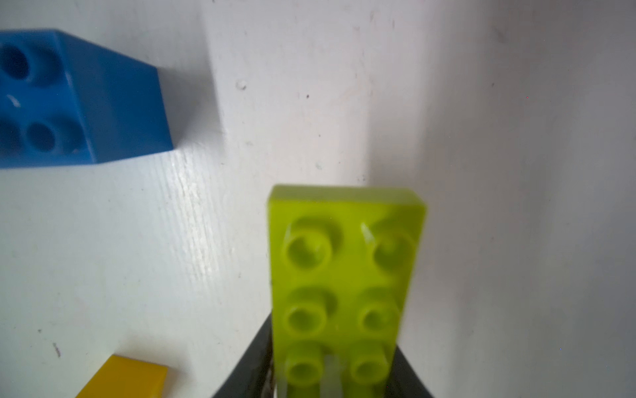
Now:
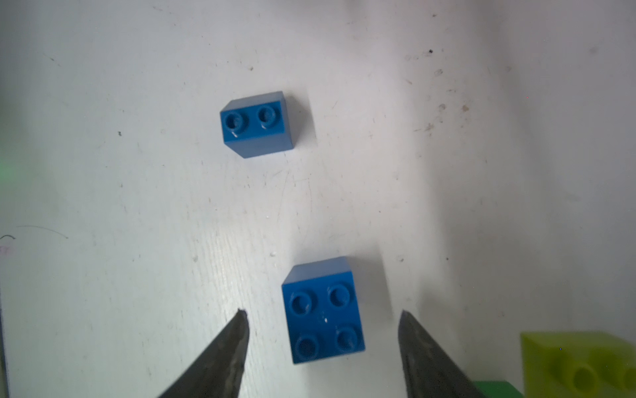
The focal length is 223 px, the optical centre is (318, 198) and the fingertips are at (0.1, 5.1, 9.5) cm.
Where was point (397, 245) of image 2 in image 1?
[238, 64]
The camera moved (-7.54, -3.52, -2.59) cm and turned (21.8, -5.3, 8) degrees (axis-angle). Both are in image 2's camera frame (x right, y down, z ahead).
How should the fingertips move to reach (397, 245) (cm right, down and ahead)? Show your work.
Same point in image 1: (238, 64)
Lens distortion: small
With the camera's turn undone = (238, 64) rotated by (-21.8, 5.3, -8) degrees = (259, 173)
Shift in x = 259 − 397 = -138 px
Pixels from centre = 259 − 318 = -59 px
Depth = (focal length × move right − pixels from centre × move ahead) ÷ shift = (223 × (-7.54) − (-59) × (-2.59)) ÷ (-138) = (-1681.42 − 152.81) ÷ (-138) = -1834.23 ÷ (-138) = 13.3 cm
Right of the camera ≈ 4.7 cm
Down from the camera ≈ 2.6 cm
From the fingertips = (right, down, depth) − fingertips = (4.7, 2.6, 13.3) − (0.1, 5.1, 9.5) = (4.6, -2.5, 3.8) cm
Would closing now pinch that exact spot? no
